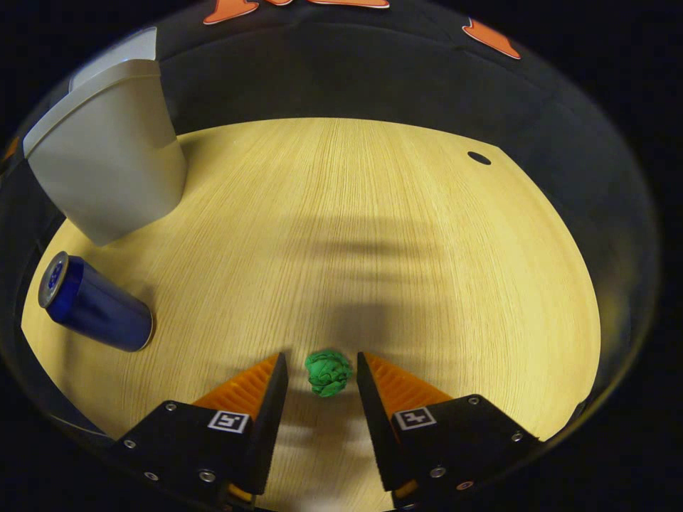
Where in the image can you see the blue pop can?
(95,302)

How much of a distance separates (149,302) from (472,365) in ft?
0.919

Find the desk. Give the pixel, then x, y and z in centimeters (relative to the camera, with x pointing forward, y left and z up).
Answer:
[355,235], at (20.4, -1.3, 2.1)

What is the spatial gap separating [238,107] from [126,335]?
54.9 cm

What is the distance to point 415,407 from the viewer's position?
0.074 meters

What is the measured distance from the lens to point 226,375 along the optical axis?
0.123 metres

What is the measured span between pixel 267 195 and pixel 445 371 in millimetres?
251

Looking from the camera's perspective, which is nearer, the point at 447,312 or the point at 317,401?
the point at 317,401

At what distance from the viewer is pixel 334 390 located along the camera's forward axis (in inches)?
4.67

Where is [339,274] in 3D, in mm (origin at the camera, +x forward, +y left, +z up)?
(179, 2, -17)

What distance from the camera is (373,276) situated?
17.9 cm

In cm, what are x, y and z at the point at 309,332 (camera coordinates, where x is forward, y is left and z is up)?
(14.9, 2.1, -6.0)

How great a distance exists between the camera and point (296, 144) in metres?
0.309

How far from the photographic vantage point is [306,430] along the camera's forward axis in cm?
10.5

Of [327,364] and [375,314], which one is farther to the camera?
[375,314]

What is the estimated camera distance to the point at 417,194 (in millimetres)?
245

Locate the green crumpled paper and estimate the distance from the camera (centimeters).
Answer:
(328, 372), 12.2 centimeters

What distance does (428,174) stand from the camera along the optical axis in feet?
0.898

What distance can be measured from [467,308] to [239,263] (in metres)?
0.197

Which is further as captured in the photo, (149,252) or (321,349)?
(149,252)

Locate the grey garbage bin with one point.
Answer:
(109, 163)
